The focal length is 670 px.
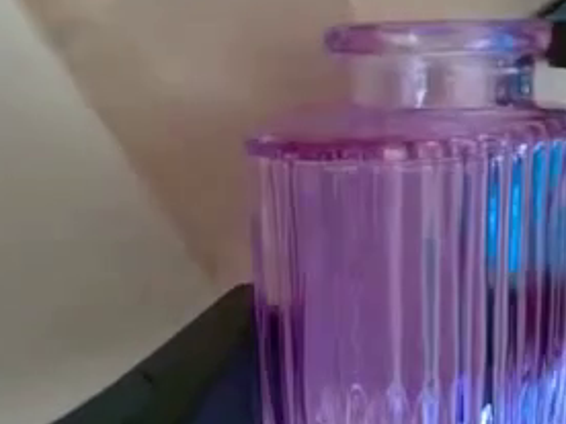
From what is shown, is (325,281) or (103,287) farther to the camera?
(103,287)

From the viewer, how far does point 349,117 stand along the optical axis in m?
0.088

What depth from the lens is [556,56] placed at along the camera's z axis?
0.451 ft

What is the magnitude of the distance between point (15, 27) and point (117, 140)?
0.021m

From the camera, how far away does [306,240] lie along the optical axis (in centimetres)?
8.3

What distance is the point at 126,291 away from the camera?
11.0 centimetres

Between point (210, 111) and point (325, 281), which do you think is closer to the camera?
point (325, 281)

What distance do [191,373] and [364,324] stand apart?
0.070 ft

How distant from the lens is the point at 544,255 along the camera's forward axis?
0.085 metres

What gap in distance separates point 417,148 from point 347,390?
0.032 meters

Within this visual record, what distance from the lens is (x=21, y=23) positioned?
0.315ft

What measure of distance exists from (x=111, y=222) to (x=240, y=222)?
2.1 centimetres

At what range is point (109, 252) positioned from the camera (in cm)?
10.7

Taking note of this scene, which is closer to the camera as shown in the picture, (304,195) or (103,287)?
(304,195)

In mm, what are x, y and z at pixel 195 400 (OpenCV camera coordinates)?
(-9, 20, 70)

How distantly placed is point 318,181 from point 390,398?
2.9 cm

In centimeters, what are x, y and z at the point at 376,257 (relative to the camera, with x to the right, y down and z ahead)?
(1.1, 0.5, 8.0)

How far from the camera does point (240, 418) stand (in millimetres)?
85

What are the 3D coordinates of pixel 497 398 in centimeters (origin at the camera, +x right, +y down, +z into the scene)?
(2.8, 2.5, 8.5)

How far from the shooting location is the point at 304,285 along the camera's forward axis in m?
0.084

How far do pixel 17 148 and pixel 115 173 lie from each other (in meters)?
0.014
